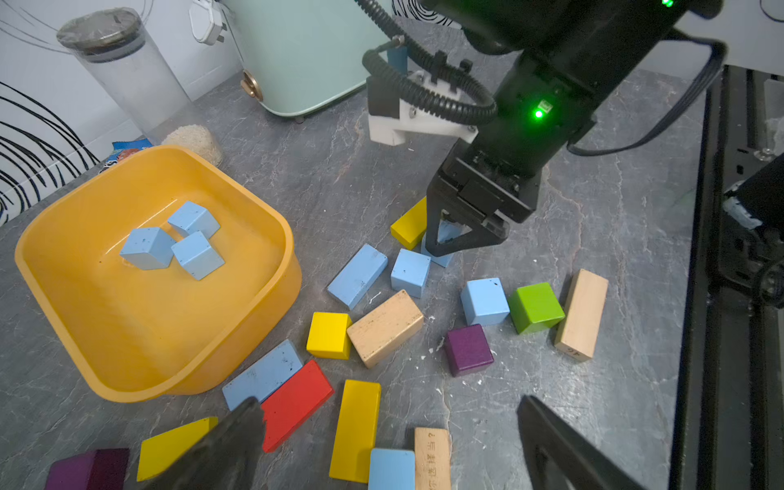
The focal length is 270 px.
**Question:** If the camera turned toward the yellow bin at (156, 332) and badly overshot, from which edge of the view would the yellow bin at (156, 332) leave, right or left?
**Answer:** Right

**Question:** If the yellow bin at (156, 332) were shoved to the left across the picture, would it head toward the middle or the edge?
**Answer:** The edge

